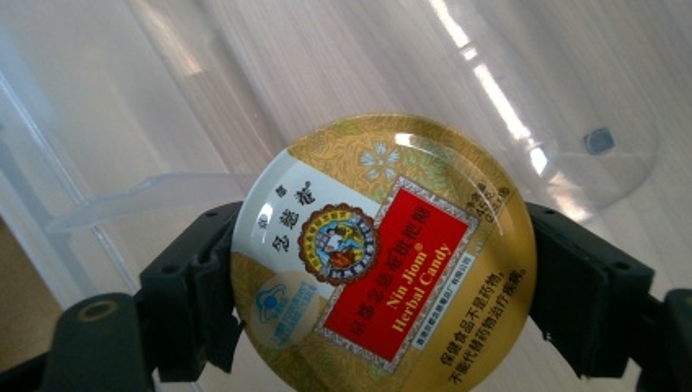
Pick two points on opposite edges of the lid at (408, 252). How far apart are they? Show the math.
Actual span: about 6.3 cm
Edges: (232, 252), (534, 252)
Apparent span = 534 - 232 = 302 px
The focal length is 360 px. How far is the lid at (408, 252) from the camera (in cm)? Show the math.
Depth = focal length * actual span / apparent span = 360 * 6.3 / 302 = 7.5 cm
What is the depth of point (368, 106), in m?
0.16
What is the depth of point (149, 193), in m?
0.17
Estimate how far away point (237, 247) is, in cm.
7.4
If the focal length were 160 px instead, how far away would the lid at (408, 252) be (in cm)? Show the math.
Depth = focal length * actual span / apparent span = 160 * 6.3 / 302 = 3.3 cm
